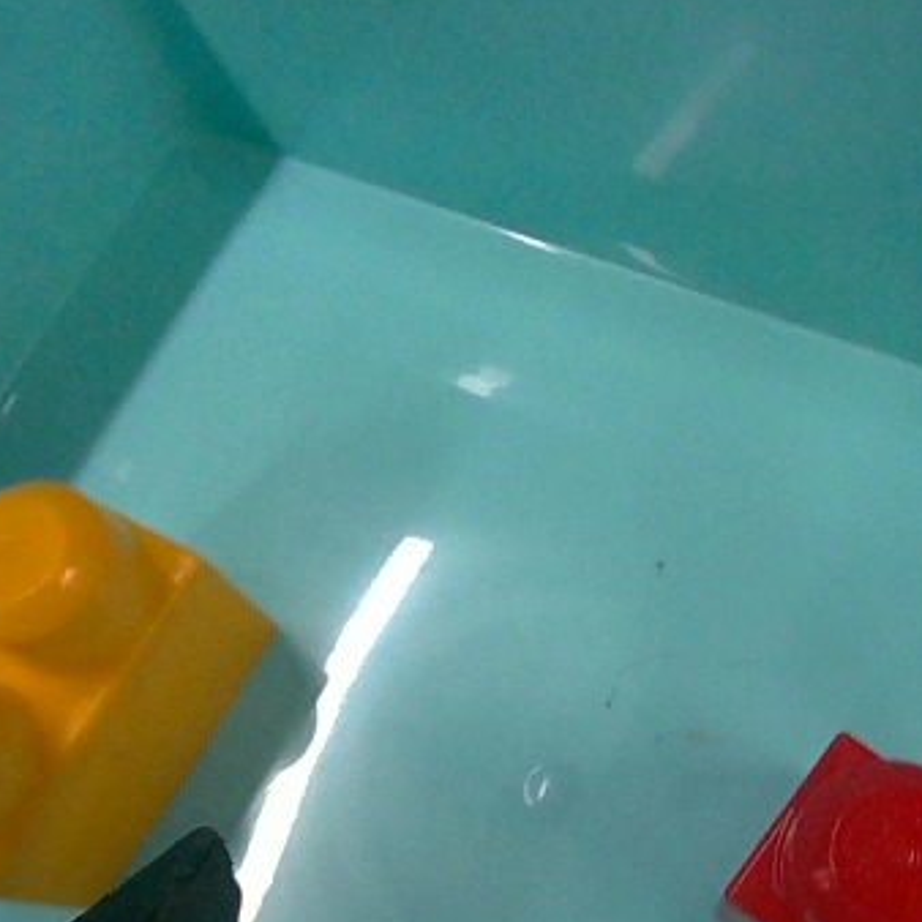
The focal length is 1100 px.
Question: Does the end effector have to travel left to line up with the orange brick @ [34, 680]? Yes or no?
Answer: yes

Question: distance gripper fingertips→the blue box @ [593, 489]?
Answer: Close to 12.8 centimetres.

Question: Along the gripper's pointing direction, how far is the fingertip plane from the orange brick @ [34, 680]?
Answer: About 6.2 centimetres along the axis.

